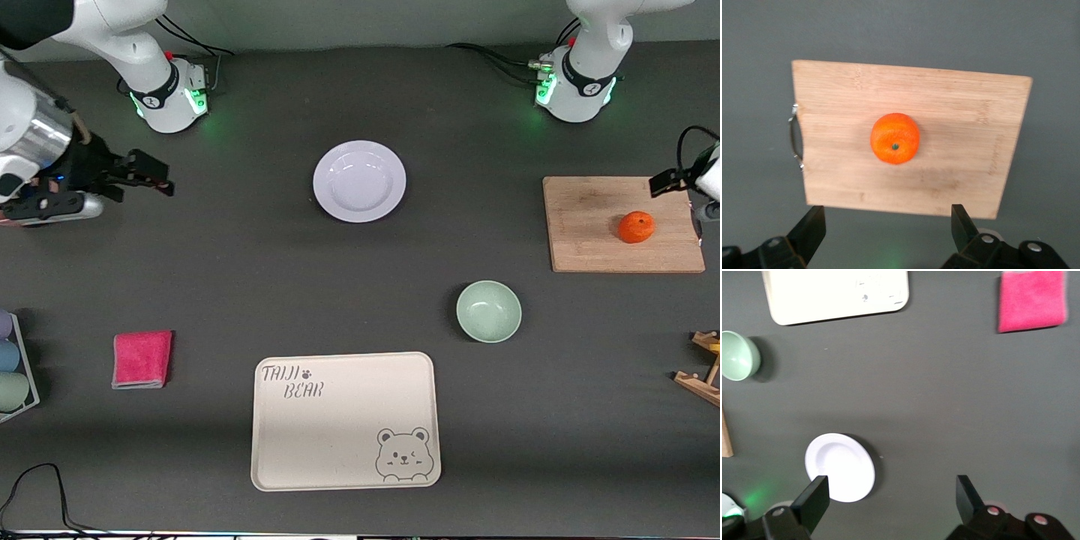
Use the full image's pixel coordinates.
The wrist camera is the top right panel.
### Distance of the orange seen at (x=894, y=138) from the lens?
The orange seen at (x=894, y=138) sits about 10.7 inches away.

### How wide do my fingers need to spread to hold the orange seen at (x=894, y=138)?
About 2.6 inches.

